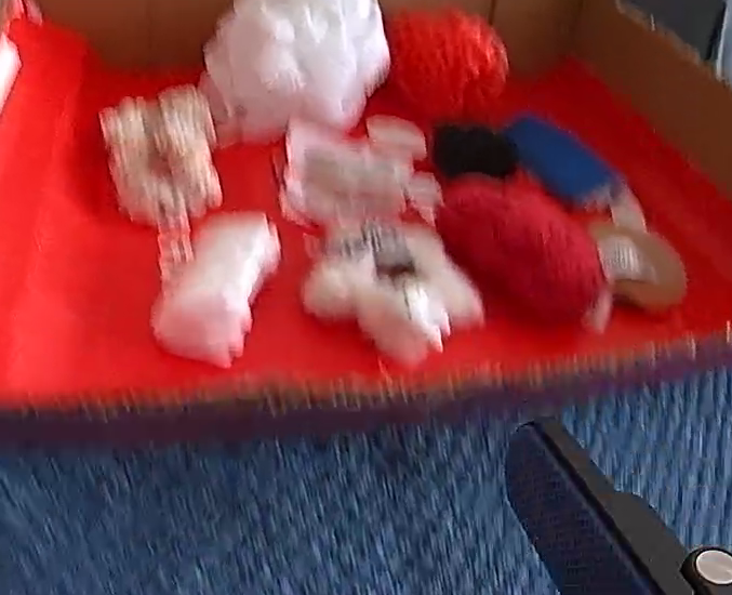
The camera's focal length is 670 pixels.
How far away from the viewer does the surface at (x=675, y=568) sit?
Looks like 0.075 m.
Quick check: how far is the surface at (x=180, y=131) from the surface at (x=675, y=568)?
Somewhere around 0.235 m.
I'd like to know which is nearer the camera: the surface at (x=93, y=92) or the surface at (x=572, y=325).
That's the surface at (x=572, y=325).
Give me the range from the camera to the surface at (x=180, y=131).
I'd say 0.253 m.
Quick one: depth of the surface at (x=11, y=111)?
Depth: 0.245 m.
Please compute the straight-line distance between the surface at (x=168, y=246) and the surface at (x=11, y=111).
Straight line: 0.093 m.
